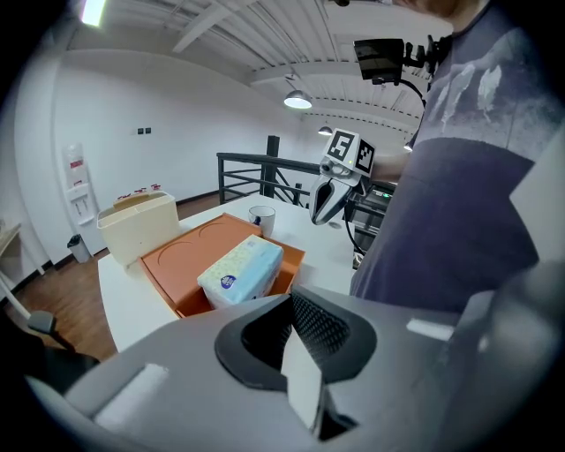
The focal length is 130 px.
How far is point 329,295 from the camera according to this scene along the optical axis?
3.52 inches

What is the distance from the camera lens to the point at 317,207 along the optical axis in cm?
27.7

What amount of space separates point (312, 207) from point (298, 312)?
21.9cm

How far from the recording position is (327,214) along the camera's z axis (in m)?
0.255

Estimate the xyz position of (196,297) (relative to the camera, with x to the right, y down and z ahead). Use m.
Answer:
(-0.139, 0.114, 0.172)

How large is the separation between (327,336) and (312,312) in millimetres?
19

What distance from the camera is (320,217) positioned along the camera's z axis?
262 millimetres

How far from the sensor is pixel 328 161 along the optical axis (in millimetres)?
246

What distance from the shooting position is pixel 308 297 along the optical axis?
8.9cm

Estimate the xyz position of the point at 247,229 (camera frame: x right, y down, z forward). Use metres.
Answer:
(-0.094, 0.013, 0.331)

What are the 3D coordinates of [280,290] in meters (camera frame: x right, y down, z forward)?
(-0.009, 0.143, 0.270)

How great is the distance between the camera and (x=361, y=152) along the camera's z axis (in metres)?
0.201

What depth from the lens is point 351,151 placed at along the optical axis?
0.658 feet

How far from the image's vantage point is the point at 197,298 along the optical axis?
6.85 inches
